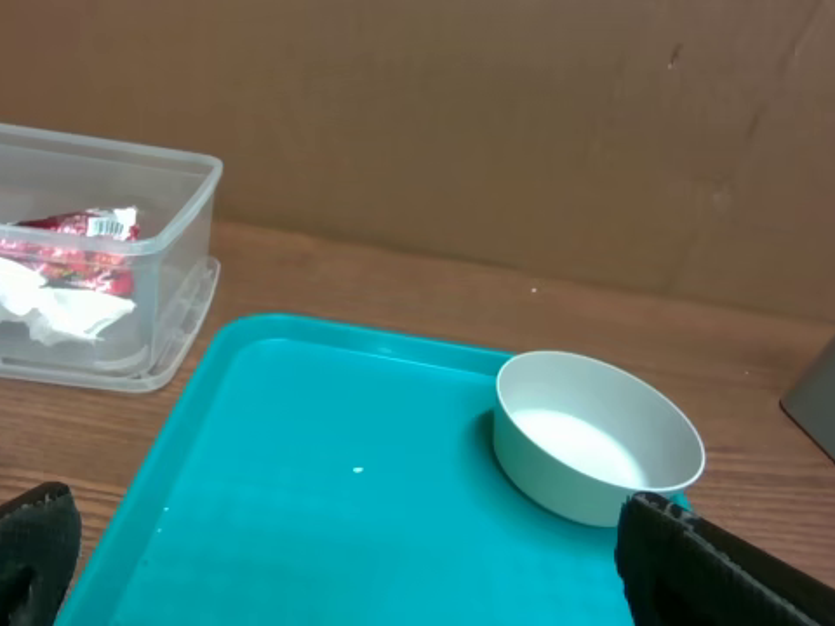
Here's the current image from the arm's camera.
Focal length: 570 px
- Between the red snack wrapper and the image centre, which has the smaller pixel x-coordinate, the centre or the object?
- The object
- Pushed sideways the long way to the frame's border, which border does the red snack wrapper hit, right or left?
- Right
